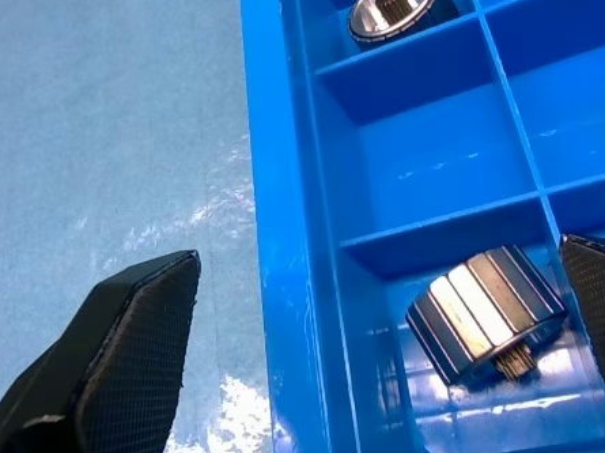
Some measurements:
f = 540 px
Input: If the fingers spread to 7 cm, is the small shiny ribbed metal roller too wide for them? Format: JSON
Output: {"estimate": false}
Input: Horizontally in the image, is the small shiny ribbed metal roller on the left or the right of the bright blue gridded plastic tray located at (586,101)? Format: JSON
Output: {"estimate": "left"}
Input: In this photo, which way must the small shiny ribbed metal roller travel vertically to reach the bright blue gridded plastic tray located at (586,101): up or down? Format: JSON
Output: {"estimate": "up"}
